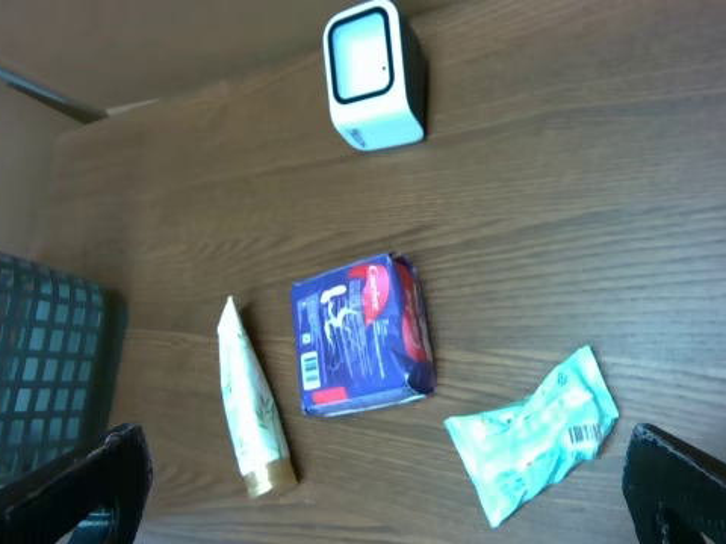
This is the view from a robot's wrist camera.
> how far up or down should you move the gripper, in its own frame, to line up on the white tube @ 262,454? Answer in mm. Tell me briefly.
It's 292 millimeters down in the gripper's frame.
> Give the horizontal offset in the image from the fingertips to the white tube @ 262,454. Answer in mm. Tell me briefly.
Should be 121 millimeters left.
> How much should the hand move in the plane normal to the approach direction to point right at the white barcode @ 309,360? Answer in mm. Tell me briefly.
You'd move 72 millimeters left and 196 millimeters down.
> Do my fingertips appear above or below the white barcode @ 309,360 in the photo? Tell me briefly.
The fingertips appear below the white barcode @ 309,360 in the photo.
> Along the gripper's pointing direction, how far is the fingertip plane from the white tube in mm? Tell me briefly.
Something like 288 millimeters.
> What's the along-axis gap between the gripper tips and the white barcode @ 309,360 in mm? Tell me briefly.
Around 309 millimeters to go.
